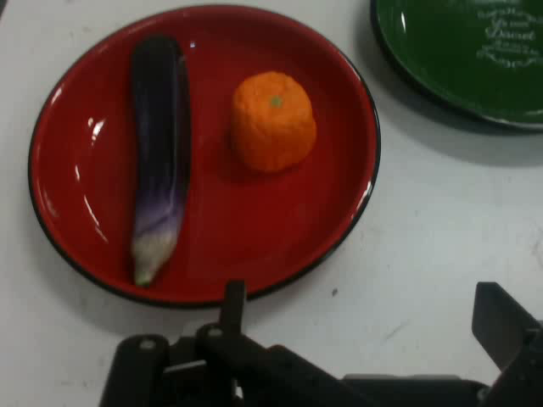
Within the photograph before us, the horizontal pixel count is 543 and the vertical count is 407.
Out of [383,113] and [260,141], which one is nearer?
[260,141]

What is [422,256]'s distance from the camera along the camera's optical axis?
13.63 inches

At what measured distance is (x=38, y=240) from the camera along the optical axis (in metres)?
0.367

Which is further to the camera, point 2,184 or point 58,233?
point 2,184

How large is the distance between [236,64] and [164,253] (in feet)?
0.567

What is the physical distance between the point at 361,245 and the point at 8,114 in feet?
0.977

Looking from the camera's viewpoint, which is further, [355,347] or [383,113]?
[383,113]

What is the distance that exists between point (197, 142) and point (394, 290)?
0.592 feet

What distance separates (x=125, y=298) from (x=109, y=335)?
39 millimetres

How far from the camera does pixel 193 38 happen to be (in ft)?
1.352

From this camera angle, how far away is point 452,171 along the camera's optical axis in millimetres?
373

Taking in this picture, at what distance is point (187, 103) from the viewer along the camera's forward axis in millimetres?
390

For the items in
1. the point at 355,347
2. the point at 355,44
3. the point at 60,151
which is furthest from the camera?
the point at 355,44

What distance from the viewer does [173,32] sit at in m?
0.407

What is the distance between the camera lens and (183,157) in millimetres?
365

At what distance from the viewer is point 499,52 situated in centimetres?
40.9

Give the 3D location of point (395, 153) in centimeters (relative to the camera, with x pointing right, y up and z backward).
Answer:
(9.2, 3.7, -38.2)

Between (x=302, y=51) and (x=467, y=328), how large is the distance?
231 millimetres

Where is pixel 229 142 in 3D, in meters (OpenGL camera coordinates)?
(-0.032, 0.046, -0.389)

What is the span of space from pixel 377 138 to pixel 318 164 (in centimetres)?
4.8

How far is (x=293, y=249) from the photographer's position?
0.348 metres

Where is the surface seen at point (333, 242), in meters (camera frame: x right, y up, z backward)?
(0.038, -0.025, -0.322)

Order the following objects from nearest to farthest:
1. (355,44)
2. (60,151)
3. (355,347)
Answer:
(355,347), (60,151), (355,44)
